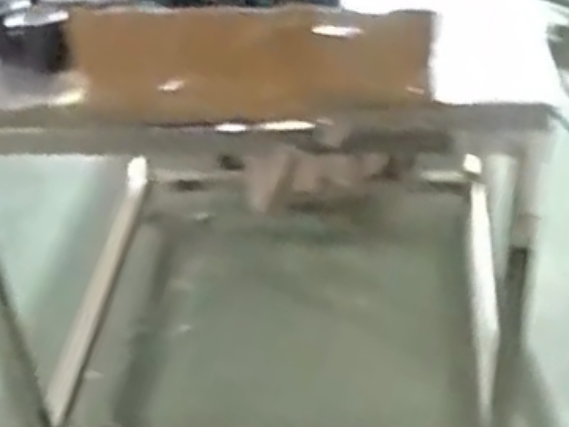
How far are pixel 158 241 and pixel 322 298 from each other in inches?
15.72

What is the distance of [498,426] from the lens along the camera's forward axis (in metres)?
1.54

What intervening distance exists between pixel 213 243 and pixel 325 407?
1.392 feet

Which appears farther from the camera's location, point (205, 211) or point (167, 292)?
point (205, 211)

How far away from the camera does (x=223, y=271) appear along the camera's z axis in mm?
1917

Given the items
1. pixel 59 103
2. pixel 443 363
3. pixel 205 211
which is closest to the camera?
pixel 59 103

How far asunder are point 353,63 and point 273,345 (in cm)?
88.5

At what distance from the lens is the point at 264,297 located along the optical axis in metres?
1.88

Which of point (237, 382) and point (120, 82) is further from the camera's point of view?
point (237, 382)

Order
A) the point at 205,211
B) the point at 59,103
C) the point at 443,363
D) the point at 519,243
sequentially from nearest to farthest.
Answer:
the point at 59,103, the point at 519,243, the point at 443,363, the point at 205,211

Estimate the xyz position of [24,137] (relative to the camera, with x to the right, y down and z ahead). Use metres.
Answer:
(-0.330, -0.096, 1.226)

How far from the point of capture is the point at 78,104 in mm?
1186

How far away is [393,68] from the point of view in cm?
105.9

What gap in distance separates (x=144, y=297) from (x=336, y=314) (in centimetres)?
39.3

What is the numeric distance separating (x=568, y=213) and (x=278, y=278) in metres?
0.65

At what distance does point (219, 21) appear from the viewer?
109.4cm

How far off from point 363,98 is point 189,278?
918mm

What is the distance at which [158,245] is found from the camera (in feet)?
6.64

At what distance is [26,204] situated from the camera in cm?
213.1

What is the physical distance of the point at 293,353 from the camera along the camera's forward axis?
5.976ft

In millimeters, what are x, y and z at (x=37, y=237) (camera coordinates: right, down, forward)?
(-549, 53, 2144)

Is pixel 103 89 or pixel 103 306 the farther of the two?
pixel 103 306

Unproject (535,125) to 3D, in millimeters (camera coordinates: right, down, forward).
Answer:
(292, -103, 1069)
